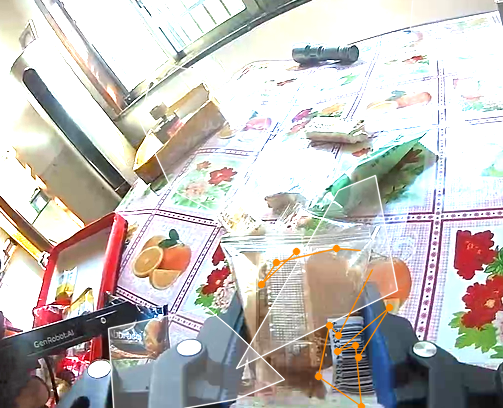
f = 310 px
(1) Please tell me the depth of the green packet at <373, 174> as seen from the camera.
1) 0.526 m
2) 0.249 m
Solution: 2
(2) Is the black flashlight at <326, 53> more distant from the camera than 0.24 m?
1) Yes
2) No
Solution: 1
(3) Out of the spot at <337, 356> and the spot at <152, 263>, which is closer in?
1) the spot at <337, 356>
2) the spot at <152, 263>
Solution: 1
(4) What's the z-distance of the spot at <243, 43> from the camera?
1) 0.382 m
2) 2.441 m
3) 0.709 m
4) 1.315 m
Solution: 4
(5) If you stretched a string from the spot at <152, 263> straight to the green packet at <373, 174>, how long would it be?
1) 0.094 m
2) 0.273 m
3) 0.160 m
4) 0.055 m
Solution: 2
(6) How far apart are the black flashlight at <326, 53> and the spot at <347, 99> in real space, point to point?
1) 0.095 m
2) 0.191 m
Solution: 2
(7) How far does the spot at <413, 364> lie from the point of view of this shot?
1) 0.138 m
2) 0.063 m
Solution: 2
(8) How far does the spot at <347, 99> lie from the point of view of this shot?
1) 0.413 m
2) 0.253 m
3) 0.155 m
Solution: 1
